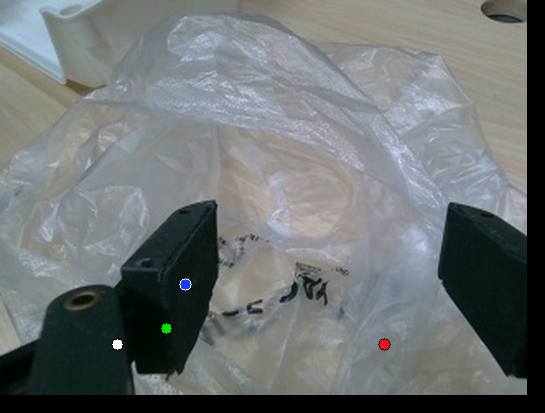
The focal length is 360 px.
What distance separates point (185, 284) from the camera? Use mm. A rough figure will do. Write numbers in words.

seventy-six millimetres

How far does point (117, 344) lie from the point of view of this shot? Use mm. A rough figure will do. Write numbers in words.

fifty-four millimetres

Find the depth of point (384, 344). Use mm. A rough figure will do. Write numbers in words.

one hundred fifty-five millimetres

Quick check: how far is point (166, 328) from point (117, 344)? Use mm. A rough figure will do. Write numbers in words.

fifteen millimetres

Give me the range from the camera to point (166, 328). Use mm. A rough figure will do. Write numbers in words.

sixty-eight millimetres

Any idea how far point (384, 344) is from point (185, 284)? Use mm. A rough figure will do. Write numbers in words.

one hundred sixteen millimetres

